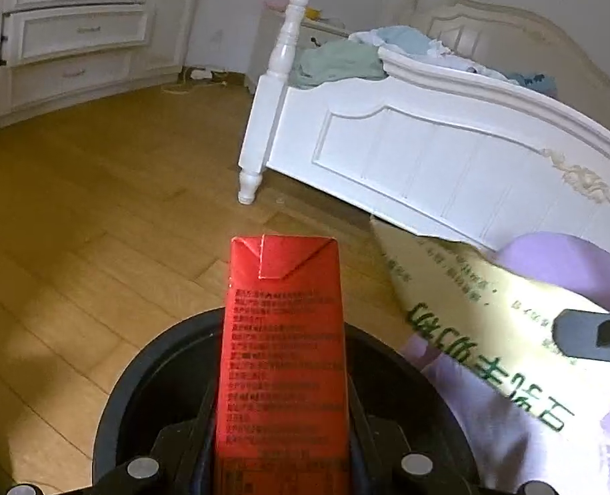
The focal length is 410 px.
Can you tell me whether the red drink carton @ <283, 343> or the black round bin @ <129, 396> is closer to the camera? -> The red drink carton.
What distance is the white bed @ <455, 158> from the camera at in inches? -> 43.3 inches.
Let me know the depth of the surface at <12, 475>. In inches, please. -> 18.6 inches.
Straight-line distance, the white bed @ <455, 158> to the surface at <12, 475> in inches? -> 50.1 inches.
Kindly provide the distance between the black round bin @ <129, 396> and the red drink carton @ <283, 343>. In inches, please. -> 6.6 inches.
